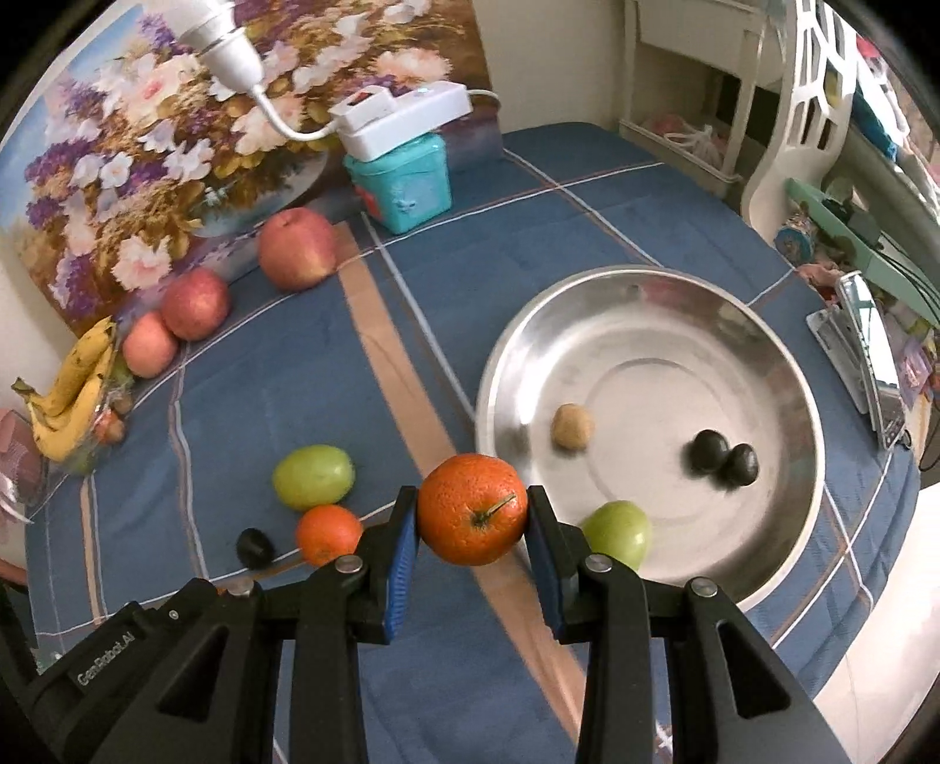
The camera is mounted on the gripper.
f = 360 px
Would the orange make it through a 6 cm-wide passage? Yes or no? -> yes
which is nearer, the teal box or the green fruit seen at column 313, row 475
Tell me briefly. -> Should be the green fruit.
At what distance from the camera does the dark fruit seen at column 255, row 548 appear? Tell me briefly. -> Roughly 18.7 cm.
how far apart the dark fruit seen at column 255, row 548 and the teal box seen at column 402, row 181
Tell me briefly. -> Best guess: 30.7 cm.
